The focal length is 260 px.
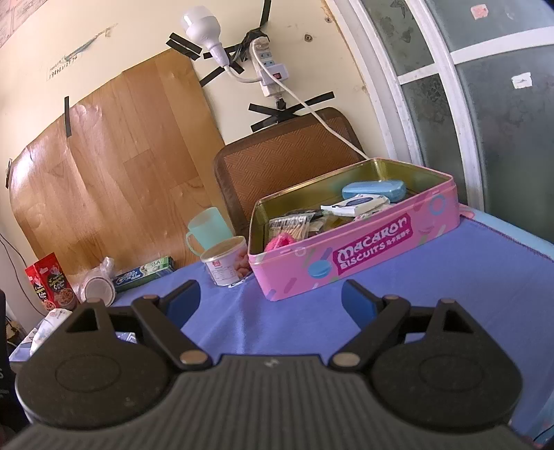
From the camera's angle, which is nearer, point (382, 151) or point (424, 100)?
point (424, 100)

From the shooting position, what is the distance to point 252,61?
21.46 inches

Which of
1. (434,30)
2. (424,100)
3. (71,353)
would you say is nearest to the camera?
(71,353)

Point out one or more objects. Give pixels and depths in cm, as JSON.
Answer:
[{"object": "white wipes packet", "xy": [360, 204], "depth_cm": 41.3}]

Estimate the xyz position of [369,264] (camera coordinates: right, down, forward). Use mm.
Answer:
(122, 50, 302)

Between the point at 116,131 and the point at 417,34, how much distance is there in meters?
0.745

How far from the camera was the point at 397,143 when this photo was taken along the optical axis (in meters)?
0.607

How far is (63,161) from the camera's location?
552 mm

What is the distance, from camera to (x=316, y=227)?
0.399 meters

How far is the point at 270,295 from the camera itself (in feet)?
1.050

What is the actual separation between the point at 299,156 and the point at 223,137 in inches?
7.49

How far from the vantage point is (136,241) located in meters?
0.643

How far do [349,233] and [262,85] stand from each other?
1.364 ft

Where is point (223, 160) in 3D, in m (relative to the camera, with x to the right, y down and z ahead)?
(-0.112, -0.150, 0.593)

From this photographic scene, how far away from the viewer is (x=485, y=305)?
0.168 metres

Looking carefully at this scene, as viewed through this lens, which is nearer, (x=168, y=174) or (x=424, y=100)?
(x=424, y=100)

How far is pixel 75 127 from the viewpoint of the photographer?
1.749 feet

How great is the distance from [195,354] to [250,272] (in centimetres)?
37.0
